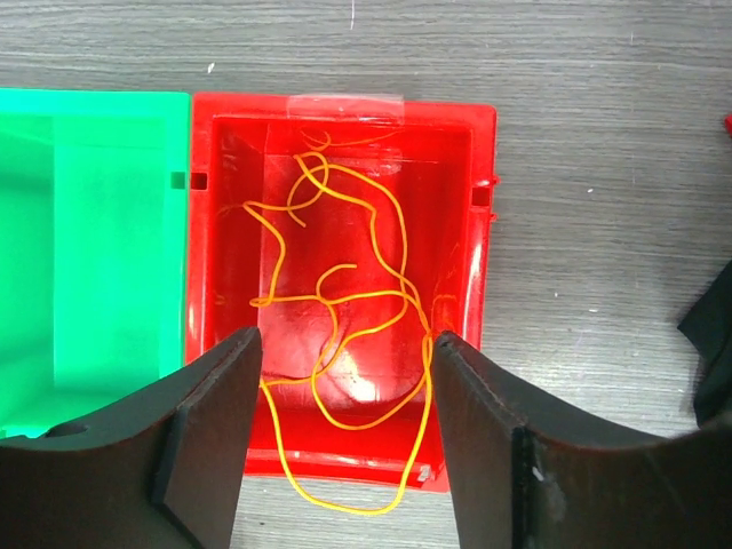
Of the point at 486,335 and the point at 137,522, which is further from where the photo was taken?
the point at 486,335

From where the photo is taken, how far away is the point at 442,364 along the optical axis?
0.434ft

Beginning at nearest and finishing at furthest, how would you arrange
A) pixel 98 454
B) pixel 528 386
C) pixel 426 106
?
pixel 98 454 → pixel 528 386 → pixel 426 106

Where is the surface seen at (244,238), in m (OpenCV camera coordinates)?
(-0.059, -0.017, 0.240)

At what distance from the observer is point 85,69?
273 millimetres

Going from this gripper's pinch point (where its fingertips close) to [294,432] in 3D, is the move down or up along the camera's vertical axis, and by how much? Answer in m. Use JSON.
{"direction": "down", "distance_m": 0.062}

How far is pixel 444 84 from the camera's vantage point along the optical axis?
0.265 meters

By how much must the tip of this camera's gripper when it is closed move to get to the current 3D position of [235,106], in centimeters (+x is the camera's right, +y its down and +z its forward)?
(-4.5, -8.6, 4.5)

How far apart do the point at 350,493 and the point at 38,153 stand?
256mm

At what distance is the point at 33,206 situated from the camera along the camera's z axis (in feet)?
0.850

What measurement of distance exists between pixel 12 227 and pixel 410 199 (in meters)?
0.205

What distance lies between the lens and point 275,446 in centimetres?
24.2

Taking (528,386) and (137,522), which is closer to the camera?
(137,522)

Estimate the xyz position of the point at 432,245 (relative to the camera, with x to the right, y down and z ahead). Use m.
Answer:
(0.036, -0.016, 0.268)

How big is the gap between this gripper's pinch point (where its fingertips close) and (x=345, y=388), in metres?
0.136

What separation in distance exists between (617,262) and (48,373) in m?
0.325

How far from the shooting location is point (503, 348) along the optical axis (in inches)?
10.81

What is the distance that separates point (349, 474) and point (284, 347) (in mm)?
78

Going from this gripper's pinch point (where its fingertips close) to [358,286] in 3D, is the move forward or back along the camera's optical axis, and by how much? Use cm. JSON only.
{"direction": "forward", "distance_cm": 12.4}

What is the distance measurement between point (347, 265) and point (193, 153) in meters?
0.105

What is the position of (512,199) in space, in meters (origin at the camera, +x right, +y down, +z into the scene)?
(0.079, -0.040, 0.268)

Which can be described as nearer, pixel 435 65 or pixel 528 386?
pixel 528 386

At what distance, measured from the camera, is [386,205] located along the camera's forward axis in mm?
268

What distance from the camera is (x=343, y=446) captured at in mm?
246

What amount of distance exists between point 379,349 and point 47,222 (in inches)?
7.82

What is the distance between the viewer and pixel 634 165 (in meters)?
0.264

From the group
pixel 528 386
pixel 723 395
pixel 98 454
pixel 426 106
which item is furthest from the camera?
pixel 723 395
